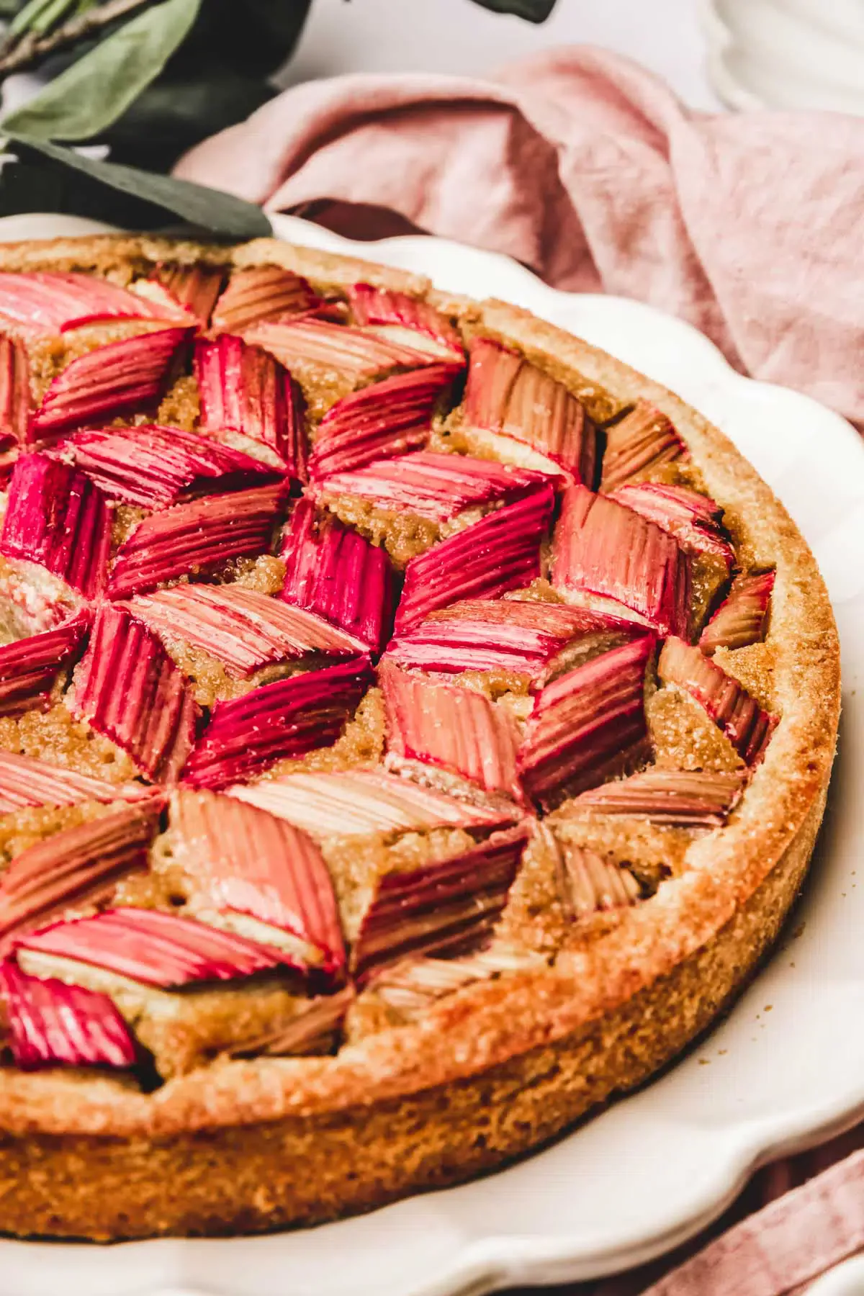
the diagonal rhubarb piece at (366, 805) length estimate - 52 millimetres
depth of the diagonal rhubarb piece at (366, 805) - 411 millimetres
